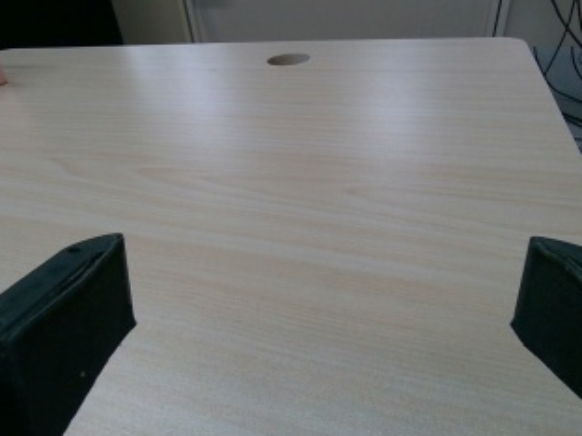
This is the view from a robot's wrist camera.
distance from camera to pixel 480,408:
13cm
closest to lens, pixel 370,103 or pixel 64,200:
pixel 64,200
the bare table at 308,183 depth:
25cm
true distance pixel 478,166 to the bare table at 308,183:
10cm
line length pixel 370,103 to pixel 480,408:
26cm
